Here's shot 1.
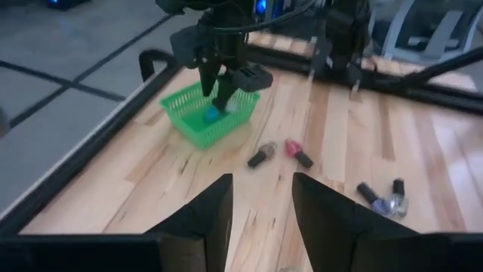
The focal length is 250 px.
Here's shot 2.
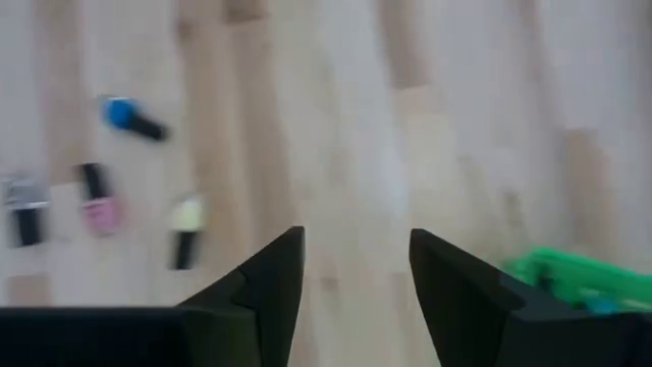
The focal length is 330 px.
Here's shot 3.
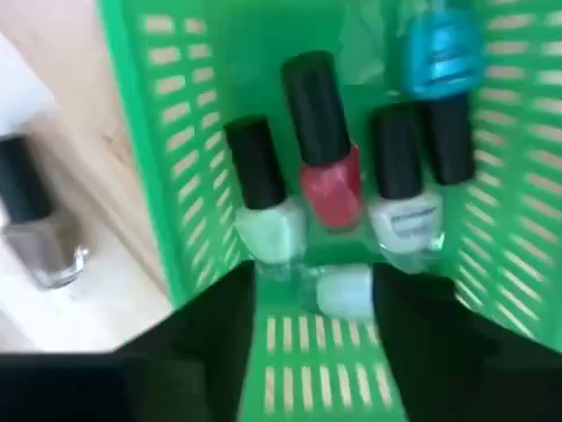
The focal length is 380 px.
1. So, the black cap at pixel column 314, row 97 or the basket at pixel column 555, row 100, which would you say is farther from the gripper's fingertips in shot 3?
the basket
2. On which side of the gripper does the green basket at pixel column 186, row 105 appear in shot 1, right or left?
left
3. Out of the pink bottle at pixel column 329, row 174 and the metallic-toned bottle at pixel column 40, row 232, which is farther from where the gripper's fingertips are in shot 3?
the metallic-toned bottle
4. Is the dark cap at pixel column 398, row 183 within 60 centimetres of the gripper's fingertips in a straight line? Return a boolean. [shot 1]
true
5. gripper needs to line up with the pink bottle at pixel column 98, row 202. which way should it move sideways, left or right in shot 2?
left
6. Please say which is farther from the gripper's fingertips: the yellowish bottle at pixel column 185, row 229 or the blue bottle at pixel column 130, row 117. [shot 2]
the blue bottle
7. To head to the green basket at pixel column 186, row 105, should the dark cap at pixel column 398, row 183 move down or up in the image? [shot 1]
up
